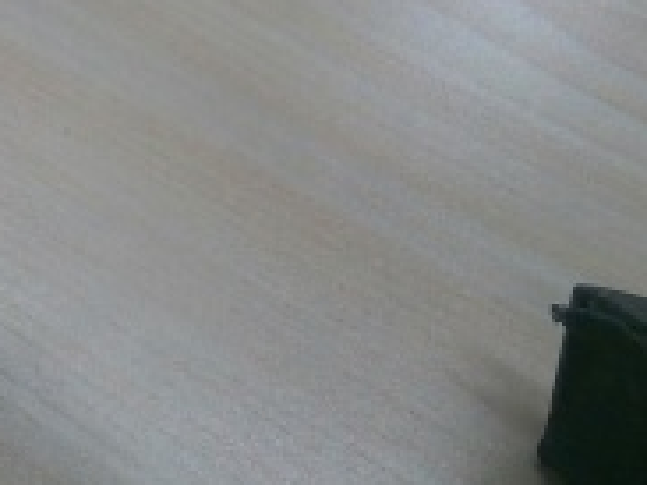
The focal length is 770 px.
deeper of the point at (228, 263) and the point at (411, 122): the point at (411, 122)
larger camera distance the point at (54, 65) or the point at (245, 408): the point at (54, 65)
viewer distance to the point at (153, 345): 10.7 cm
distance the point at (54, 65) to the point at (242, 253): 4.9 cm
the point at (242, 253) z-depth: 11.8 cm
the point at (15, 79) distance to camera: 12.6 cm
